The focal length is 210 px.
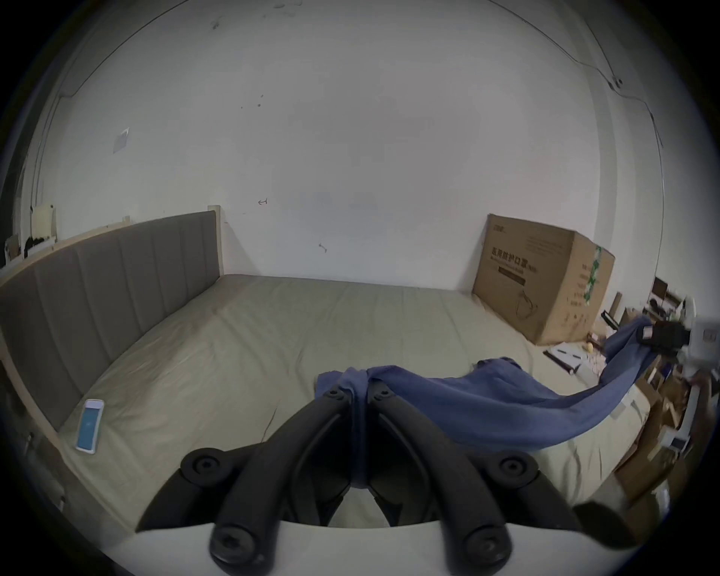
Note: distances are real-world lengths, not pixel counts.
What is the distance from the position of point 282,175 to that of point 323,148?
0.242 meters

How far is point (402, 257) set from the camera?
1.126 meters

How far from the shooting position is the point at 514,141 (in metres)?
0.879

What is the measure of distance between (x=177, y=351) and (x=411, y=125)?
135.1 centimetres

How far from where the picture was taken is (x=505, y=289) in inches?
36.33

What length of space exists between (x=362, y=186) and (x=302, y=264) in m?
0.509

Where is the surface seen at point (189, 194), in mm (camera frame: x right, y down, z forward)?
(-982, -541, 885)

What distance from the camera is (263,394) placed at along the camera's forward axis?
394mm

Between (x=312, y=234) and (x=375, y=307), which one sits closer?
(x=375, y=307)

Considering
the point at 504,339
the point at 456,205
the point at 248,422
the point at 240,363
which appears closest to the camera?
the point at 248,422

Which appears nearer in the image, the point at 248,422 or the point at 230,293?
the point at 248,422

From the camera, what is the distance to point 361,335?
66.7cm

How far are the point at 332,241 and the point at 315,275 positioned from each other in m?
0.207

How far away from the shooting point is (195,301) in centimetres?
72.1

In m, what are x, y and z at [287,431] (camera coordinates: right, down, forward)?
(-0.025, 0.050, 0.061)

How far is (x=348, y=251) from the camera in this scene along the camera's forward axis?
1095 mm

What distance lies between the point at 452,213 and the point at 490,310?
55.7cm

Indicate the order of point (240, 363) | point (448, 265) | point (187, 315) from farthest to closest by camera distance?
point (448, 265) → point (187, 315) → point (240, 363)

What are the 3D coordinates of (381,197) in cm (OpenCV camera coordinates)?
(10.6, -46.0, 100.5)

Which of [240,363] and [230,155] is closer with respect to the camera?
[240,363]

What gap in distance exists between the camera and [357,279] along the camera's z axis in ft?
3.783

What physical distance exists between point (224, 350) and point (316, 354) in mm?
262

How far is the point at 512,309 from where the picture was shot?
0.858 metres
